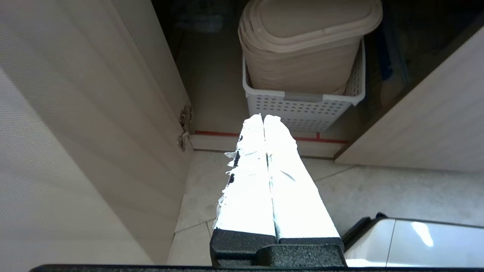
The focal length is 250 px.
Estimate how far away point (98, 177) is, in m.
0.301
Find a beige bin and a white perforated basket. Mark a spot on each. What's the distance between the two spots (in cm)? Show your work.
Beige bin: pixel (301, 34), depth ≈ 41.2 cm
White perforated basket: pixel (308, 112), depth ≈ 58.1 cm
Gap in the image plane ≈ 12.6 cm
Depth gap = 58.1 − 41.2 = 16.9 cm
Distance = √(gap in the image plane² + depth gap²) = √(12.6² + 16.9²) = 21.1 cm
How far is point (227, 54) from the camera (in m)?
0.814
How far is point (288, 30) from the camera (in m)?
0.417
